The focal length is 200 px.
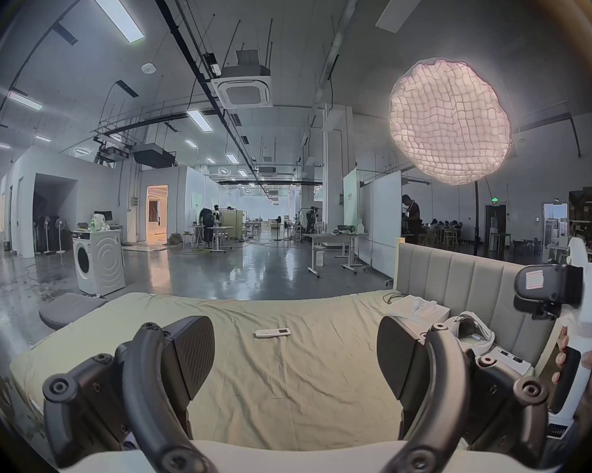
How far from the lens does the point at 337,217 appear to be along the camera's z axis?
6278 mm

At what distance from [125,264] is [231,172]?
5226 mm

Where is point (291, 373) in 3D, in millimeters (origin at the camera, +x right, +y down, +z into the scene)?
(-17, 465, 563)

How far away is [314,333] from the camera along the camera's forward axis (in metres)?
0.836

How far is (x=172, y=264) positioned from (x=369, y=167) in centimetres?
711.8

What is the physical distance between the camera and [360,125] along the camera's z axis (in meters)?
6.451

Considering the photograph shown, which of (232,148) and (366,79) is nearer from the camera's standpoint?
(366,79)

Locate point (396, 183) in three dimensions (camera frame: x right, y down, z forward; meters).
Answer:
(1.599, -0.842, 2.810)

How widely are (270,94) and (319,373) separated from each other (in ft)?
12.952

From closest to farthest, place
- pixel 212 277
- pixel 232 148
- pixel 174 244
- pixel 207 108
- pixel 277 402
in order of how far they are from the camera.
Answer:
pixel 277 402 < pixel 212 277 < pixel 207 108 < pixel 174 244 < pixel 232 148

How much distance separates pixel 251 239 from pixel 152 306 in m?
6.381

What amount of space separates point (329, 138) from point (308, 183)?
195.8 cm

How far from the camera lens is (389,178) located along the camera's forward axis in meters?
3.014

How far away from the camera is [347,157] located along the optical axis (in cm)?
626.8

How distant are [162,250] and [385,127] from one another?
932.0 centimetres

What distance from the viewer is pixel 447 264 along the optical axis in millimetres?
833

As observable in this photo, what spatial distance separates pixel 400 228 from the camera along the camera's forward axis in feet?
9.026

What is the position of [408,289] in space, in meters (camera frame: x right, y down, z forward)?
(0.752, 0.359, 1.160)

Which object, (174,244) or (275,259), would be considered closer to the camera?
(275,259)

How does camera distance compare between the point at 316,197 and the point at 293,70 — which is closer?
the point at 293,70

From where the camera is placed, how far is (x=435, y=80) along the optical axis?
0.666 metres

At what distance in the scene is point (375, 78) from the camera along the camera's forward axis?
4.087 m

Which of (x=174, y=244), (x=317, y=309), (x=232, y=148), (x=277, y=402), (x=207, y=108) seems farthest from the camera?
(x=232, y=148)
